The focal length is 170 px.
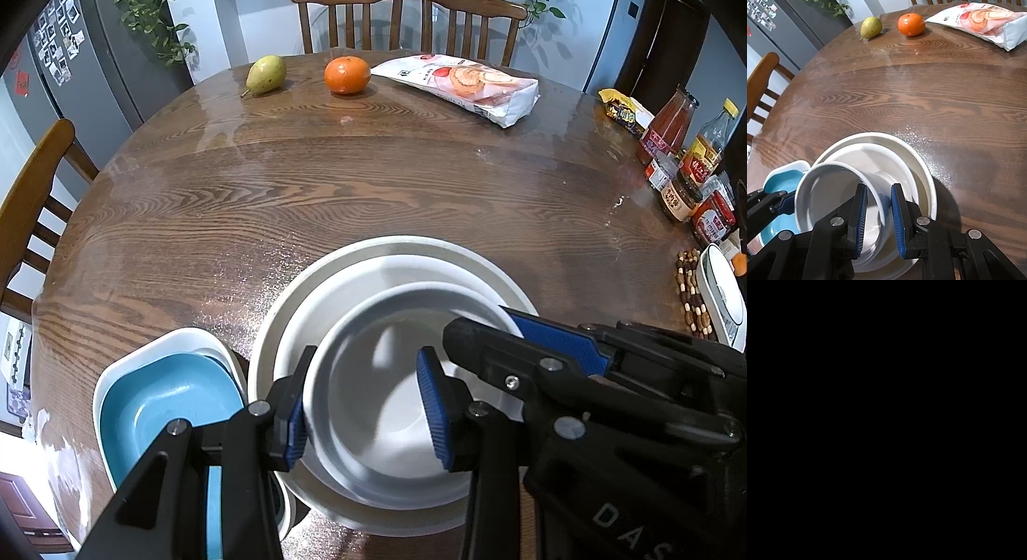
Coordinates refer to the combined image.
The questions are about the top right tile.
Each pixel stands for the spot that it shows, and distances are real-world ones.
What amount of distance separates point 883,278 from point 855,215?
0.061 metres

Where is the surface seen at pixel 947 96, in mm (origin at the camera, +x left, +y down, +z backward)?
(-84, -60, -222)

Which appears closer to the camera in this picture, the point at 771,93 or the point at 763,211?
the point at 763,211

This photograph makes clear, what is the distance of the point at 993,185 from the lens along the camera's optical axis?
0.146 m

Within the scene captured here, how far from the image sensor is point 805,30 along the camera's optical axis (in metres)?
0.945

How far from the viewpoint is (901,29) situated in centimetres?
31.9

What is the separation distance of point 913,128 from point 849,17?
144.6 centimetres

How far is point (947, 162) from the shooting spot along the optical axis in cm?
18.0

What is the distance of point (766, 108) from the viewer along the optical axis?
56.2cm

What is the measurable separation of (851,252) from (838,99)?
0.300 meters

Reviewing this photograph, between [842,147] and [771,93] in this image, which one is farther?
[771,93]

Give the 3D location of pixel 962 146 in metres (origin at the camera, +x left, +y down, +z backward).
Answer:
(-0.086, 0.006, -0.181)

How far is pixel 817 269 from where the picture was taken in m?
0.046

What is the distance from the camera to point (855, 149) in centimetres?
15.9

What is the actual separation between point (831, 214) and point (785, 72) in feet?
2.494

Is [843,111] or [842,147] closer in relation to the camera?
[842,147]

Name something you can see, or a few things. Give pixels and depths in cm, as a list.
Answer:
- blue square dish (781, 182): 24.4 cm
- white bowl (829, 193): 14.6 cm

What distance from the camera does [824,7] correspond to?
960 mm
